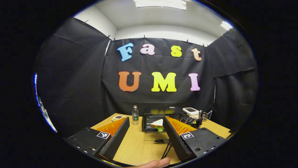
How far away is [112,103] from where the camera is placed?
887 millimetres

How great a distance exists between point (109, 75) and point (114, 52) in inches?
16.47

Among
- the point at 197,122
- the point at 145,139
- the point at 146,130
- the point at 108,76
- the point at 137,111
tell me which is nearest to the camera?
the point at 197,122

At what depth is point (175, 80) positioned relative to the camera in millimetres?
925

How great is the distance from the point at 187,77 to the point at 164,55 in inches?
18.59

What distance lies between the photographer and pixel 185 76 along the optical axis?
920mm

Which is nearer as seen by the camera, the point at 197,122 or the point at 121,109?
the point at 197,122

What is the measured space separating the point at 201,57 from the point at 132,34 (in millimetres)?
1290

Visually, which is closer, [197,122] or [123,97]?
[197,122]

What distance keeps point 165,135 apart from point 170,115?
0.592 ft

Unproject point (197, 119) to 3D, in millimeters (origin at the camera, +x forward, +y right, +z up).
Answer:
(305, 277, -213)

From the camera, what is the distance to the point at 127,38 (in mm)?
1003

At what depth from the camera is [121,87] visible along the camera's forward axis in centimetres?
90.3

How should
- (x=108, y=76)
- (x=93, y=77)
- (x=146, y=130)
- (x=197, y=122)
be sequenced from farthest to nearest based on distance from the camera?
(x=108, y=76) > (x=93, y=77) > (x=146, y=130) > (x=197, y=122)

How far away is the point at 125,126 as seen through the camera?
4.46 inches

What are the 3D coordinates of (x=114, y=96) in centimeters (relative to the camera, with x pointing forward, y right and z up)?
(87.9, -43.5, -15.1)

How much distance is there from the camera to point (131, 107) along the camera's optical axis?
0.871 meters

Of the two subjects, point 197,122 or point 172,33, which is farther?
point 172,33

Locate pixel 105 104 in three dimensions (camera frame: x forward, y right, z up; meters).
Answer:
(0.875, -0.580, -0.296)

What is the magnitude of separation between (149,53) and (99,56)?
71.2 centimetres

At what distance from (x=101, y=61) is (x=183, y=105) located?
1279 mm

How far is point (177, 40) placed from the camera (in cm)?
99.3

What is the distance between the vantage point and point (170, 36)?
40.67 inches
